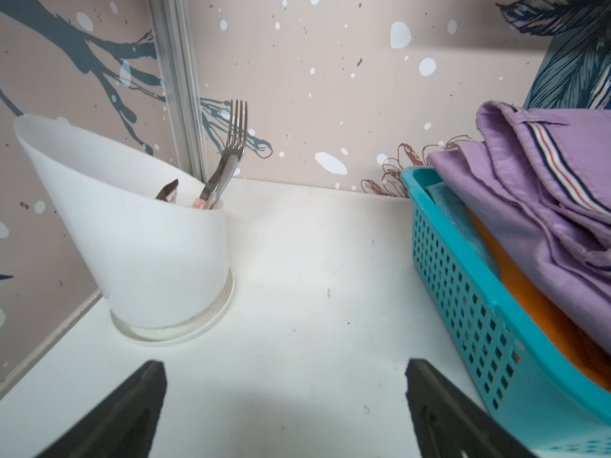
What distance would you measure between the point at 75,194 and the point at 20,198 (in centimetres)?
16.2

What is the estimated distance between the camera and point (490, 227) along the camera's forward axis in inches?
8.71

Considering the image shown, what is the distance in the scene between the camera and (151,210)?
0.15 metres

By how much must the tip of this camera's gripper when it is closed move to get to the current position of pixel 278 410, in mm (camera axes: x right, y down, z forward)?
(-14, 79, 99)

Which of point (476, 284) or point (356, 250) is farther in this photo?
point (356, 250)

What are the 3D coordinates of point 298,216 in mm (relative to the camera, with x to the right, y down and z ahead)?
(-13, -19, 416)

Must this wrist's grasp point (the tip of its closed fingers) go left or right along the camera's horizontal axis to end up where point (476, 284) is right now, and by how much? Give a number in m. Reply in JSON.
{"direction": "right", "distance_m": 0.117}

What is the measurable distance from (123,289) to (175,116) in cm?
33.0

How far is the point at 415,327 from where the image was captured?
0.859ft

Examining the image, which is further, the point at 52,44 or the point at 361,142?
the point at 361,142

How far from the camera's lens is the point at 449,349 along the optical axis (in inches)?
9.71

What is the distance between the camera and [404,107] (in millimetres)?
406

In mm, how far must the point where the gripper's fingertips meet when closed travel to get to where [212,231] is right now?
129

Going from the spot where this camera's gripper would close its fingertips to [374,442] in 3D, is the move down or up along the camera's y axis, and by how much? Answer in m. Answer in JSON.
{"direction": "down", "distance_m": 0.090}

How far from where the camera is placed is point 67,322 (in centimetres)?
27.6

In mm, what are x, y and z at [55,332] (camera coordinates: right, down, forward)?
(-279, 108, 268)

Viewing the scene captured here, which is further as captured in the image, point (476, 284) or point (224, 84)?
point (224, 84)

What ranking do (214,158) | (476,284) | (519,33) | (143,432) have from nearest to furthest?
(143,432) → (476,284) → (519,33) → (214,158)

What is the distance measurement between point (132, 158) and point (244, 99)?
0.866 ft

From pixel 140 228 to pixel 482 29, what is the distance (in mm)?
465

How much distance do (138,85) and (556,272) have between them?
1.613 ft

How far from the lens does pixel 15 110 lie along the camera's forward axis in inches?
8.42

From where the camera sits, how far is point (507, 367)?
0.567 ft

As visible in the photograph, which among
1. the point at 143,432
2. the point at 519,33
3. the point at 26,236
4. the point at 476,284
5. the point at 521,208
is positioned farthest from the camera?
the point at 519,33

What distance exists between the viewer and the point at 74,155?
185 millimetres

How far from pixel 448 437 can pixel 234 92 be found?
1.561 ft

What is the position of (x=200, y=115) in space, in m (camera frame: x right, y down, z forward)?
(-0.189, -0.191, 0.443)
